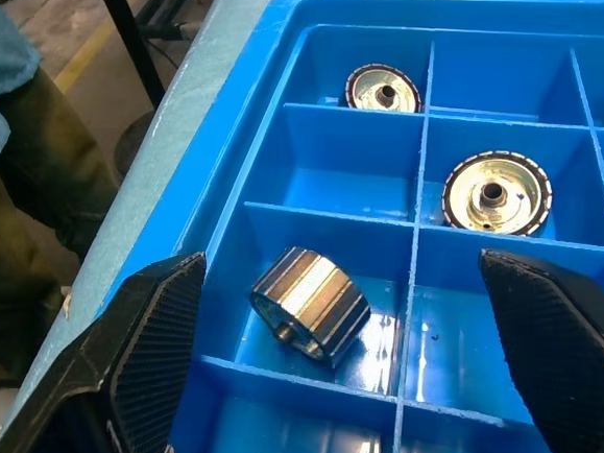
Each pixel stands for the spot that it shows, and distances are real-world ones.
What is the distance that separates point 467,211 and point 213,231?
0.093 meters

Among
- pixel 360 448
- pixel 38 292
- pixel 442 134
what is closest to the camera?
pixel 360 448

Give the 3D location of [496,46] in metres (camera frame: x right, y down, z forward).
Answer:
(0.082, -0.076, 0.172)

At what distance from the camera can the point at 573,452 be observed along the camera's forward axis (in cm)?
6.9

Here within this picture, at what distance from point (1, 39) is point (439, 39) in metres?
0.628

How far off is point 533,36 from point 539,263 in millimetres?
126

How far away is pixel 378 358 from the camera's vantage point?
14.2cm

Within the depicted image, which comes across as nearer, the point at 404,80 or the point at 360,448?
the point at 360,448

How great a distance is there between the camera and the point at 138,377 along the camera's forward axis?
0.216 ft

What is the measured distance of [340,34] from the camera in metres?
0.183

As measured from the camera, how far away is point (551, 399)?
3.02 inches

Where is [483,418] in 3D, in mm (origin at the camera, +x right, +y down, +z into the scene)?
(43, 45, 98)

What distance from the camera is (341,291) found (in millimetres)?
127

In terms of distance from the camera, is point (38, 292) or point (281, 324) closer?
point (281, 324)

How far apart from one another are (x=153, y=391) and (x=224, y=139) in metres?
0.085

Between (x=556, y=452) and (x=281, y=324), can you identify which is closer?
(x=556, y=452)

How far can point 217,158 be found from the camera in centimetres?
12.9

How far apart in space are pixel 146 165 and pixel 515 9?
0.597ft

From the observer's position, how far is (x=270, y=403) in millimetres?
128

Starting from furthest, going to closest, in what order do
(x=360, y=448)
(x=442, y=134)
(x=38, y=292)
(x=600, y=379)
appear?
(x=38, y=292)
(x=442, y=134)
(x=360, y=448)
(x=600, y=379)

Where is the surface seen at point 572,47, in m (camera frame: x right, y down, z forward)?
(0.109, -0.072, 0.165)

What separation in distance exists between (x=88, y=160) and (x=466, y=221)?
0.805 m

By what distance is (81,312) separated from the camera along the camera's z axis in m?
0.164
